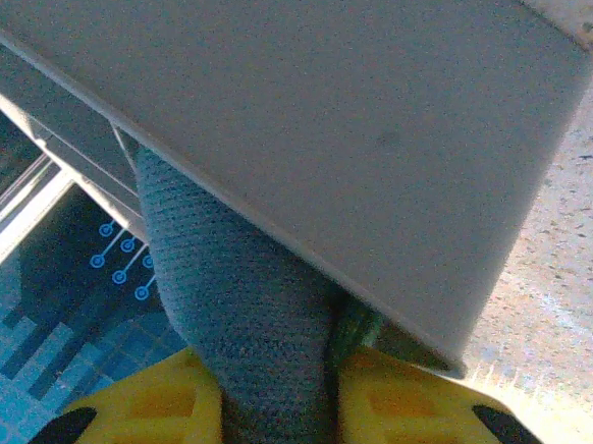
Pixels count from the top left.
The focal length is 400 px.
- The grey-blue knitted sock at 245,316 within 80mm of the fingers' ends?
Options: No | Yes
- Yes
